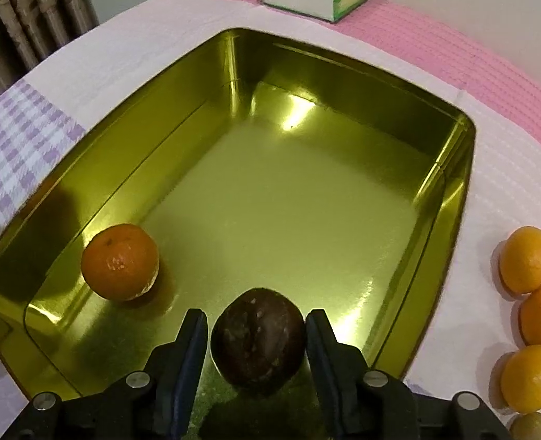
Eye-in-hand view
Question: Let me know the depth of point (294, 92). [centimeters] Just the number.
Answer: 21.4

Question: Let me know the depth of point (353, 359). [centimeters] Just the number.
Answer: 8.5

Question: Let me know the depth of point (134, 133). [centimeters] Just the number.
Answer: 16.8

